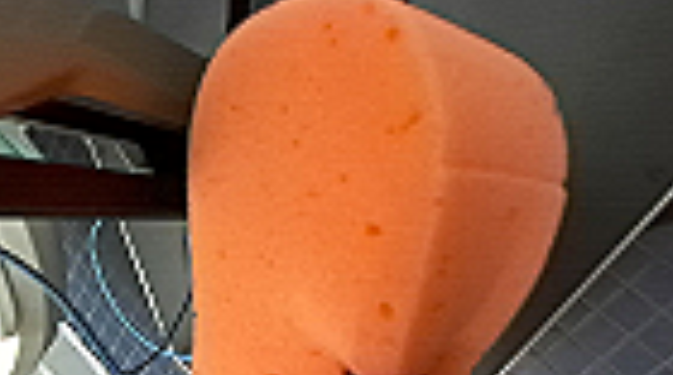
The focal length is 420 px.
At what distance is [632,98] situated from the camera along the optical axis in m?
0.320

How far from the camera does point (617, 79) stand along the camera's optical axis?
1.060ft

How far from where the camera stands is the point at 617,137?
324mm

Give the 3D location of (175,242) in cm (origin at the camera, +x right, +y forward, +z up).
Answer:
(-18.4, 46.5, -6.3)

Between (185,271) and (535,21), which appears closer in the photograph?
(535,21)

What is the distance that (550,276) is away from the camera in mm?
342

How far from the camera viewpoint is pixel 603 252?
32.9 centimetres

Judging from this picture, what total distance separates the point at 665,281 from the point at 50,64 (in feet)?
2.361

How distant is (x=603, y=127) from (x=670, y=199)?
0.067 metres

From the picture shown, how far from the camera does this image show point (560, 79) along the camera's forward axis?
1.104 ft

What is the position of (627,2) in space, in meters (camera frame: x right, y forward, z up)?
(0.210, 0.321, 0.134)

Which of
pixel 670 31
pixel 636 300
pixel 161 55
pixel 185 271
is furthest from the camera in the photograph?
pixel 636 300

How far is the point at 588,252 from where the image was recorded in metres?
0.333

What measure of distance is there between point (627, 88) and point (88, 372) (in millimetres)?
1396

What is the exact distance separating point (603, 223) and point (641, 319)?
0.385m

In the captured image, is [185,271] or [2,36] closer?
[2,36]

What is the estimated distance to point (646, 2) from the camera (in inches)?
12.50
